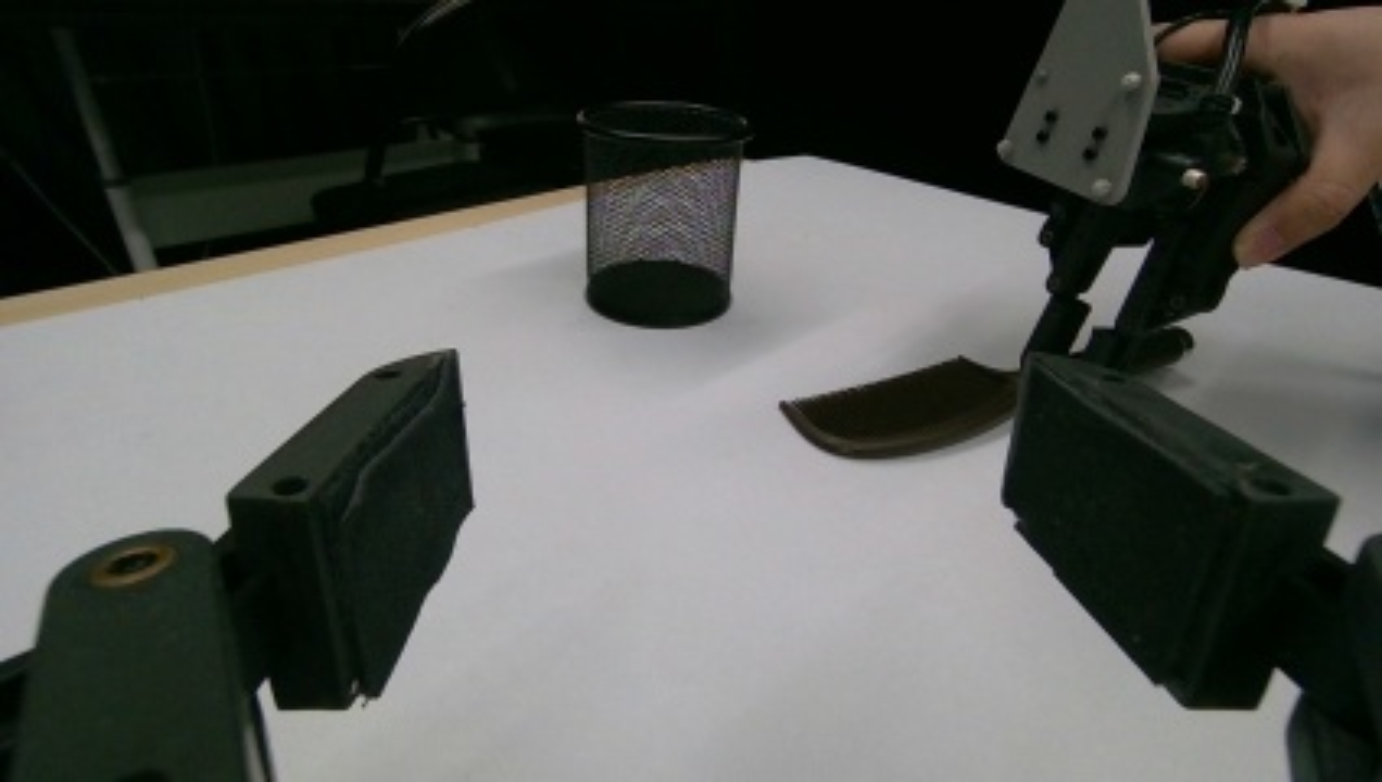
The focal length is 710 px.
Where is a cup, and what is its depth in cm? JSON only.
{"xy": [663, 210], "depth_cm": 34.3}
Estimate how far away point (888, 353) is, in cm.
36.8
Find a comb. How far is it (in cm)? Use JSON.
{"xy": [904, 405], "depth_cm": 31.4}
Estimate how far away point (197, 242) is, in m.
1.520
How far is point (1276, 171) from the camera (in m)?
0.251
